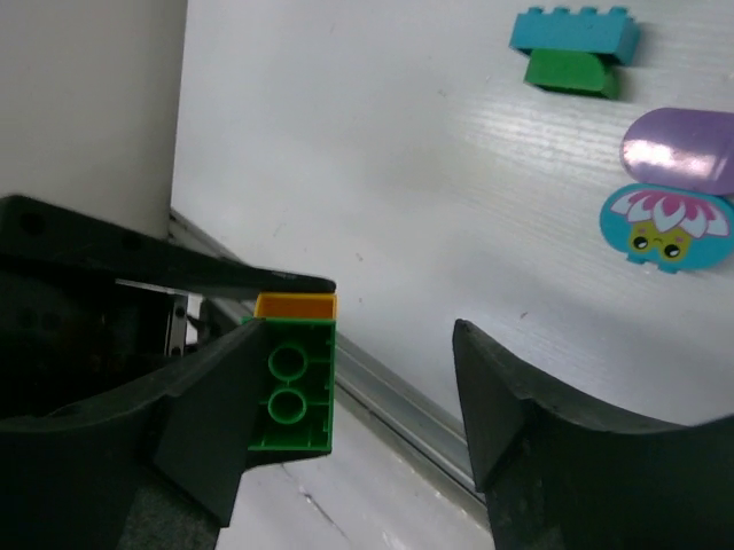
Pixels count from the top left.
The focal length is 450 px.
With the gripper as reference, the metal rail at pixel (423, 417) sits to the right.
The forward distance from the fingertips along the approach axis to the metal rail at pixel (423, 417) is 0.076 meters.
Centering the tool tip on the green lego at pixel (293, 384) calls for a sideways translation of 0.023 meters to the left.
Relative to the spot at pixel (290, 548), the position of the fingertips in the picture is higher.
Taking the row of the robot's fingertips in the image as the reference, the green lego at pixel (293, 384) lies below it.
